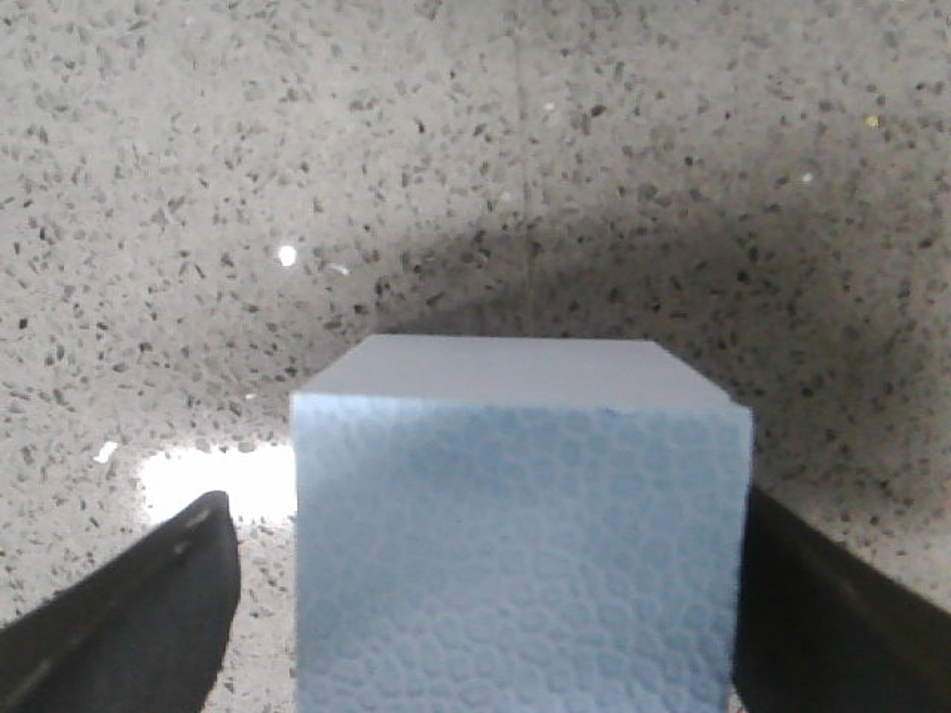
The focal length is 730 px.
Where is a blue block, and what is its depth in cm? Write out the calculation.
Location: (523, 505)
Edge pixels: (297, 524), (742, 524)
Size in the image = 742 - 297 = 445 px
True size ≈ 5.8 cm
Depth = focal length · true size / size in the image = 730 · 5.8 / 445 = 9.5 cm
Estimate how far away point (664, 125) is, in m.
0.15
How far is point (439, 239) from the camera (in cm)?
15.3
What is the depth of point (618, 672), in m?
0.10
